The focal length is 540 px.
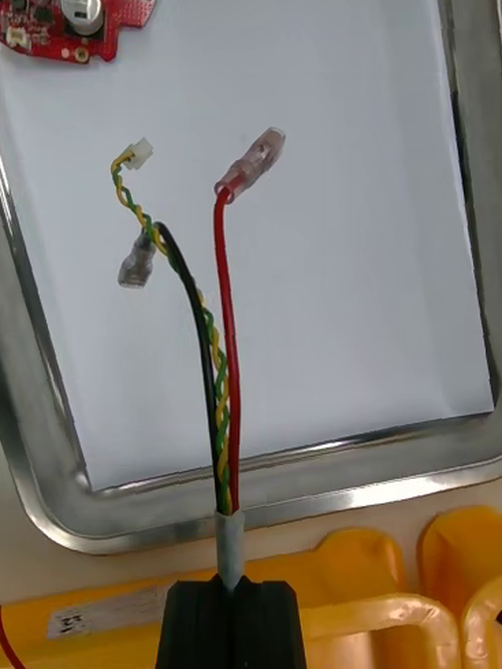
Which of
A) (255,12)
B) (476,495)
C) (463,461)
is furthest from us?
(476,495)

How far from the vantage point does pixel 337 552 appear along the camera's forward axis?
28.7 centimetres

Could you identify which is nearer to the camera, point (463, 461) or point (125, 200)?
point (125, 200)

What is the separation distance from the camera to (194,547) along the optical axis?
0.967ft

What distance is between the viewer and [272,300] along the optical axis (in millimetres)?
267

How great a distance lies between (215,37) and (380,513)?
0.253 metres

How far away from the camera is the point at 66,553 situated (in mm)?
292

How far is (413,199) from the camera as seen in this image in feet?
0.856

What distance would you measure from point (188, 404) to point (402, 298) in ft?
0.394

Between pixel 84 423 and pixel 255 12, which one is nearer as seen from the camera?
pixel 255 12

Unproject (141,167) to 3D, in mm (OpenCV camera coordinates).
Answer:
(-51, -78, 251)

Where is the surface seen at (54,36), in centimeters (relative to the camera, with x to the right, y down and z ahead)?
(-8.6, -13.0, 23.0)

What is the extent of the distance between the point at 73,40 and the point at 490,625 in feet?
1.032

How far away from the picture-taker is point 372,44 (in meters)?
0.245

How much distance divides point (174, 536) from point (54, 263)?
0.477 ft

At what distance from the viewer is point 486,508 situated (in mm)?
298

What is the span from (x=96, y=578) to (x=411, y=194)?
0.262 metres

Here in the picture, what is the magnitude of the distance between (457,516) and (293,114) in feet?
0.737

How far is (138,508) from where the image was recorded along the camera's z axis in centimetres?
27.3

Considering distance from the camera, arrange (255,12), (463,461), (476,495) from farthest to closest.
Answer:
(476,495) > (463,461) > (255,12)

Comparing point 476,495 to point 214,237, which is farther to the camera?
point 476,495

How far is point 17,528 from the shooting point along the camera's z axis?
11.33 inches

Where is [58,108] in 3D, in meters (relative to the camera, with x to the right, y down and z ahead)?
(-0.088, -0.104, 0.243)
